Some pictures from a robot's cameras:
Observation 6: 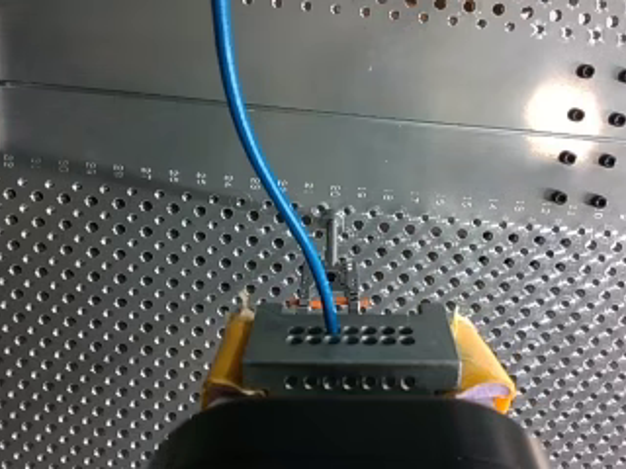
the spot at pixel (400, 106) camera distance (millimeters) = 421
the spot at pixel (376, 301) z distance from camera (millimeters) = 466
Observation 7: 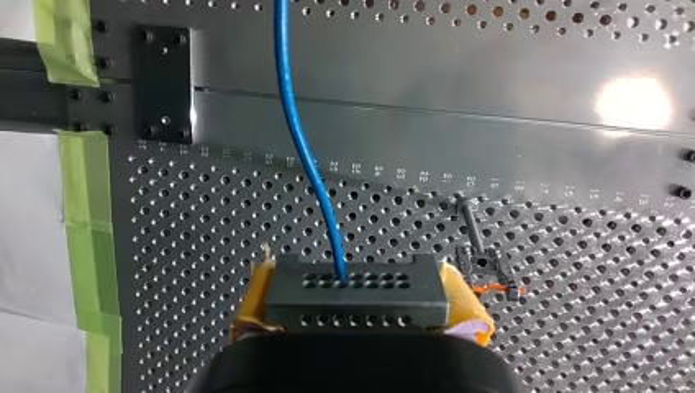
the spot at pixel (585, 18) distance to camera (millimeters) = 374
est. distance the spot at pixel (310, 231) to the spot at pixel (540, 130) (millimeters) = 218
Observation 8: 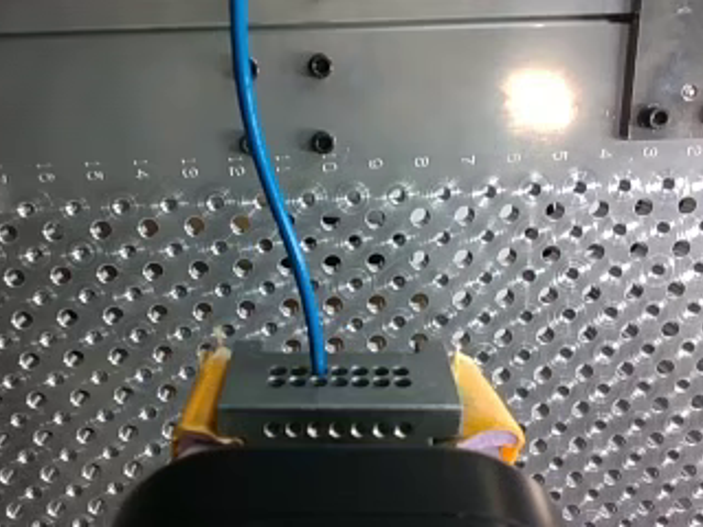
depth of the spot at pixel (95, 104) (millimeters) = 271
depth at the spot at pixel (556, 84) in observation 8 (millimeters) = 285
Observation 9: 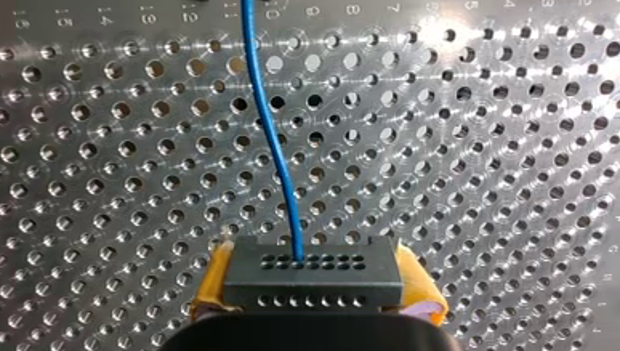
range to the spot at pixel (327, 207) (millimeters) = 276
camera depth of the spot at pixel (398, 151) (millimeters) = 269
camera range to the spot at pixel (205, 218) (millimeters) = 272
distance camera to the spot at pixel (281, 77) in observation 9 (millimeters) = 252
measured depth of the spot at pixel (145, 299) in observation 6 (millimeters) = 469
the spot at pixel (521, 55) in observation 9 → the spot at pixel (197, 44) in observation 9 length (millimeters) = 168
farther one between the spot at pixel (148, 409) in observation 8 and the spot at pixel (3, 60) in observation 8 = spot at pixel (148, 409) in observation 8
